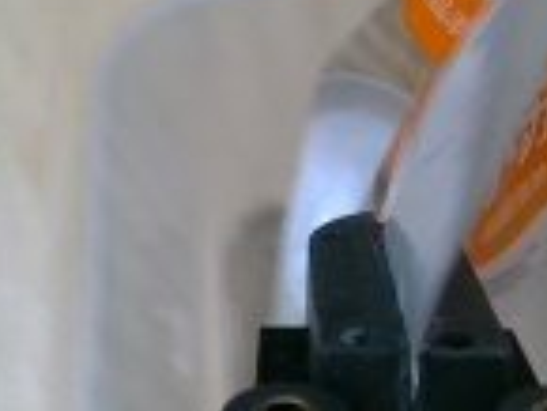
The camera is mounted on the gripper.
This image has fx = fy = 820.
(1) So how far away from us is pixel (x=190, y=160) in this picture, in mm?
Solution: 235 mm.
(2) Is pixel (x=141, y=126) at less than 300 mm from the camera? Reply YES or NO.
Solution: YES.
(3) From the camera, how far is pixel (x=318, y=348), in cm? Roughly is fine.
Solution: 8 cm.
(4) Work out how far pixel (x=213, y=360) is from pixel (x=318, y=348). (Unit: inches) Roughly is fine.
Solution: 7 in.
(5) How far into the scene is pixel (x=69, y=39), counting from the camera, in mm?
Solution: 311 mm.
